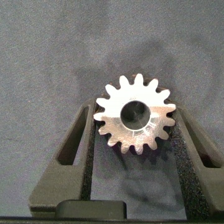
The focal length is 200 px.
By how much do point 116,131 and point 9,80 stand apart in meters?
0.077

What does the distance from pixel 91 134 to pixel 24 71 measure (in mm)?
66

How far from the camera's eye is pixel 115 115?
103mm

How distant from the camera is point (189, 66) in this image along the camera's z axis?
0.125m

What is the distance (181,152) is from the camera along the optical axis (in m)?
0.095

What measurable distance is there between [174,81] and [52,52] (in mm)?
78

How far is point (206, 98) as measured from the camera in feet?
0.423

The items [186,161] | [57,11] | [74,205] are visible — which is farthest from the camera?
[57,11]

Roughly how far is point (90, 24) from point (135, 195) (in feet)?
0.386

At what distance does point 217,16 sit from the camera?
0.119 metres

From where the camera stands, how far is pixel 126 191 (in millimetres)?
143

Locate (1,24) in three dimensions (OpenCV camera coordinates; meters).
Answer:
(-0.067, -0.053, 0.121)

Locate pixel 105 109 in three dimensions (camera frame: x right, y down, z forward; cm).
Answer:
(-0.3, -0.1, 10.3)

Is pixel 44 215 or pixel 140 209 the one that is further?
pixel 140 209

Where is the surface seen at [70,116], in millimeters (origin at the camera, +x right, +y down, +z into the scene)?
(-27, 3, 132)

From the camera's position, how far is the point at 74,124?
0.099m

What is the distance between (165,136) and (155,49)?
5.4cm

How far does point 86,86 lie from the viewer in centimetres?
12.8

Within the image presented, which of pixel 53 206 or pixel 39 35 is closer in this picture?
pixel 53 206

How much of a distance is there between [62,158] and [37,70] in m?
0.069

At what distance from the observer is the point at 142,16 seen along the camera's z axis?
4.70 inches

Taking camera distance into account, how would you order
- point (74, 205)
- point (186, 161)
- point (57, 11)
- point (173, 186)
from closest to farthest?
1. point (74, 205)
2. point (186, 161)
3. point (57, 11)
4. point (173, 186)
